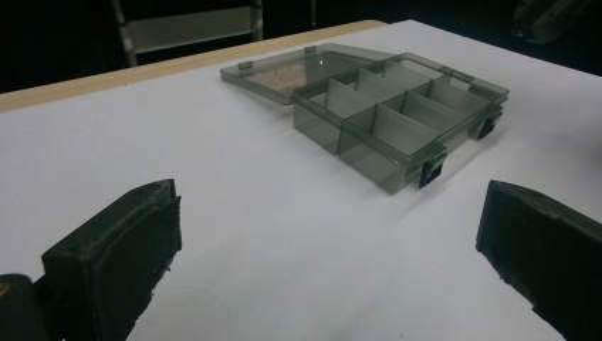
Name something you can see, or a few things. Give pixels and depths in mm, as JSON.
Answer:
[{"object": "open lid", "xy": [298, 67], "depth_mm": 425}]

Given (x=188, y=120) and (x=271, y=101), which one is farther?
(x=271, y=101)

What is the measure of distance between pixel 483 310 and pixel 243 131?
0.242 metres

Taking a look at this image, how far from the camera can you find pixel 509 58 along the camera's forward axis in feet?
1.696

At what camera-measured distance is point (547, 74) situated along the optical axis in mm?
474

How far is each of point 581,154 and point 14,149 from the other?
1.785 ft

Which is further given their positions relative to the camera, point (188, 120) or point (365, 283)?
point (188, 120)

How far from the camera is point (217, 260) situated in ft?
0.650

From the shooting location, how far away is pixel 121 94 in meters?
0.348

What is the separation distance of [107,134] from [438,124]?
0.318 m

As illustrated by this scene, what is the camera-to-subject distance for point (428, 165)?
0.797 feet

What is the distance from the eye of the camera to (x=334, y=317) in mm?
175

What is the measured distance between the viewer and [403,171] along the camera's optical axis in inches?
9.15

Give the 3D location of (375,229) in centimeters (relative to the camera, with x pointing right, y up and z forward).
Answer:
(5.4, -4.3, 22.5)

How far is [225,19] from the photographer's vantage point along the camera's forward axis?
47.17 inches

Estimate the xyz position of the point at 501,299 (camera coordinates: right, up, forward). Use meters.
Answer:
(0.125, -0.080, 0.190)

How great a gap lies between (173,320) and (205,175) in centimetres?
11.9

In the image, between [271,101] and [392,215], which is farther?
[271,101]
